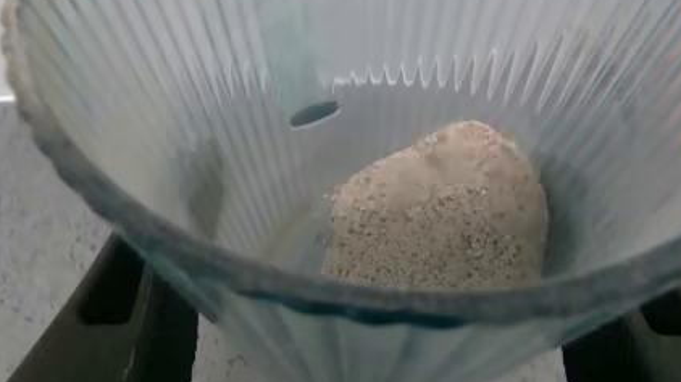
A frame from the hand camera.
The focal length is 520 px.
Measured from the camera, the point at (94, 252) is 0.27 m away.
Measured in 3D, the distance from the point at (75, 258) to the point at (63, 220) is 0.03 m.
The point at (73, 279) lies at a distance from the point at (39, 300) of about 0.02 m.
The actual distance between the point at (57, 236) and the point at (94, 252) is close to 0.03 m.
